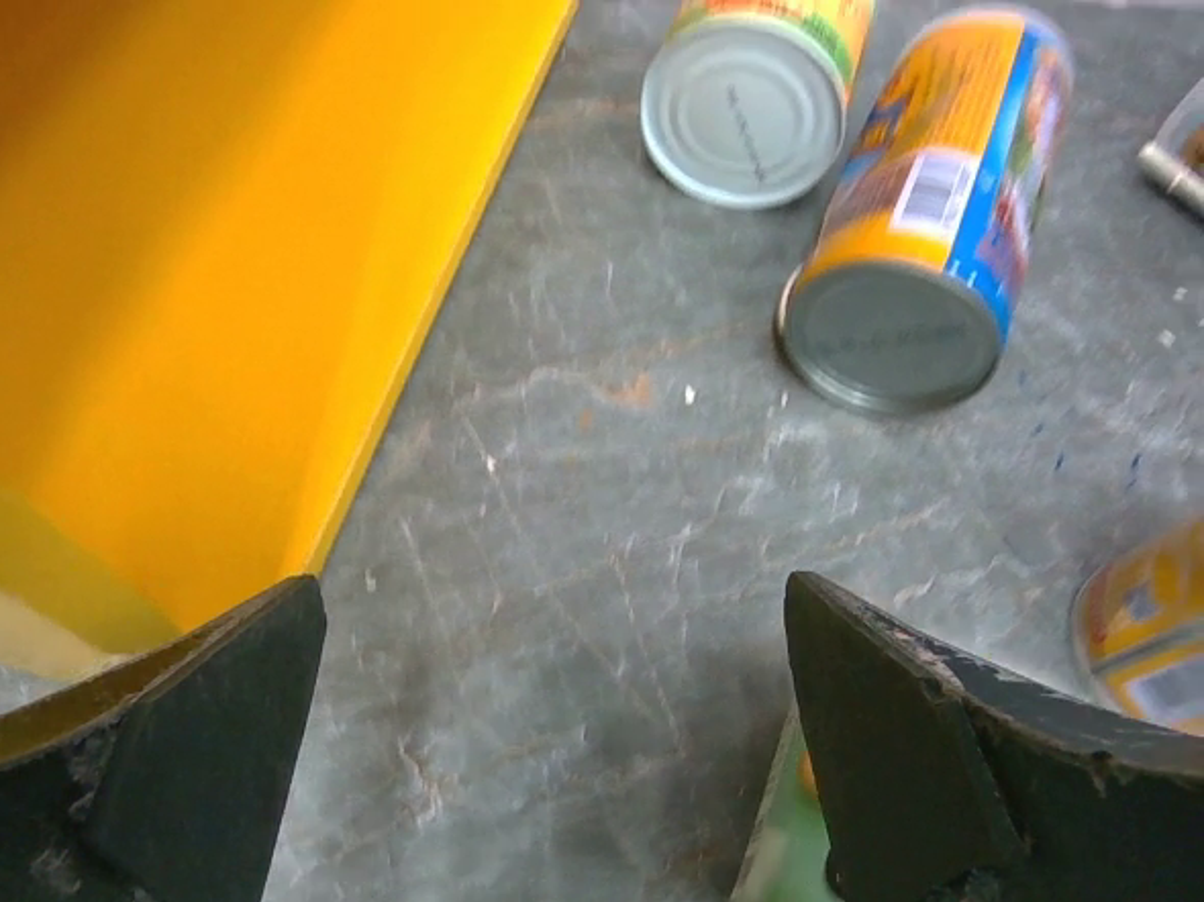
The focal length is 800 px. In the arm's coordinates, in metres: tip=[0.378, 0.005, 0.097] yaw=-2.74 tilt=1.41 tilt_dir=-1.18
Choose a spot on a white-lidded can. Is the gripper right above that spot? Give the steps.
White-lidded can: pixel (747, 82)
Spot straight below the gripper: (541, 710)
Offset right in the picture ≈ 0.069 m
Offset up in the picture ≈ 0.201 m
Picture right, in the arm's axes = (cos(yaw), sin(yaw)) = (cos(-2.74), sin(-2.74)) = (-0.920, -0.391)
Picture up, in the arm's axes = (-sin(yaw), cos(yaw)) = (0.391, -0.920)
Move = offset right * picture right + offset up * picture up = 0.069 * (-0.920, -0.391) + 0.201 * (0.391, -0.920) = (0.015, -0.212) m
Goal = tip + move = (0.378, 0.005) + (0.015, -0.212) = (0.393, -0.207) m
Distance to move = sqrt(0.015^2 + (-0.212)^2) = 0.213 m
Lined up (within 0.02 m)? 0.213 >= 0.02, so no
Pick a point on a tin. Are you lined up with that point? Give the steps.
Tin: pixel (898, 311)
Spot straight below the gripper: (541, 710)
Offset right in the picture ≈ 0.104 m
Offset up in the picture ≈ 0.104 m
Picture right, in the arm's axes = (cos(yaw), sin(yaw)) = (cos(-2.74), sin(-2.74)) = (-0.920, -0.391)
Picture up, in the arm's axes = (-sin(yaw), cos(yaw)) = (0.391, -0.920)
Move = offset right * picture right + offset up * picture up = 0.104 * (-0.920, -0.391) + 0.104 * (0.391, -0.920) = (-0.055, -0.136) m
Goal = tip + move = (0.378, 0.005) + (-0.055, -0.136) = (0.323, -0.131) m
Distance to move = sqrt((-0.055)^2 + (-0.136)^2) = 0.147 m
Lined up (within 0.02 m)? 0.147 >= 0.02, so no
